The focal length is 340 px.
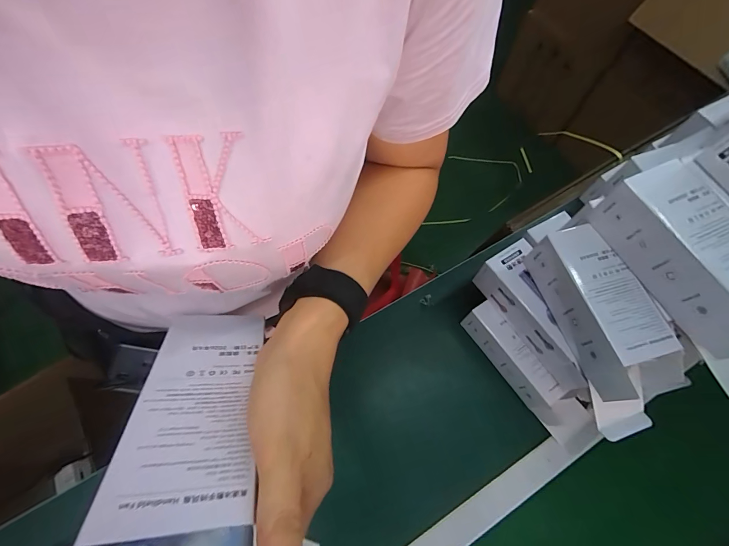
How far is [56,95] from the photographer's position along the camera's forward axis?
12.8cm

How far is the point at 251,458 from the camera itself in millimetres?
181

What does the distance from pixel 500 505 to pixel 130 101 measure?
60.8 cm

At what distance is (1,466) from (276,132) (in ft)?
3.575

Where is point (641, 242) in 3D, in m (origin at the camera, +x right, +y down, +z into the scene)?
(0.294, -0.033, 0.360)

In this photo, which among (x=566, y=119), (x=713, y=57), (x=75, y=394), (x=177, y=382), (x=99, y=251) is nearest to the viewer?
(x=99, y=251)

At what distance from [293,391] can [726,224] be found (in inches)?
16.89

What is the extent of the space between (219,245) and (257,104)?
0.070 metres

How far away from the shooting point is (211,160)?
0.152 metres

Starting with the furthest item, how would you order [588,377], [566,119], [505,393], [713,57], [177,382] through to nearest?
[566,119]
[713,57]
[505,393]
[588,377]
[177,382]

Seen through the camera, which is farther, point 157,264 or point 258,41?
point 157,264

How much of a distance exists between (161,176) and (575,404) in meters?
0.611

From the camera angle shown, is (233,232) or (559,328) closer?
(233,232)

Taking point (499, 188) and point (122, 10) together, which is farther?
point (499, 188)

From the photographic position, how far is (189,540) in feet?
0.508

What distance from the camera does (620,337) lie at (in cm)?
34.5

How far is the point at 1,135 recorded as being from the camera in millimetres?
123

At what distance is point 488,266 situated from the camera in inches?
18.50

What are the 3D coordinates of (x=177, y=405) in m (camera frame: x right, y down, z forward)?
(-0.113, 0.080, 0.203)

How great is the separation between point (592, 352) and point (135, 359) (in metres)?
0.491

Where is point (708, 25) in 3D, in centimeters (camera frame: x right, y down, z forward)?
(101.0, -72.7, 99.5)

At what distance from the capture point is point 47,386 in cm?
87.5

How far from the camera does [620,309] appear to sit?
36.9 cm
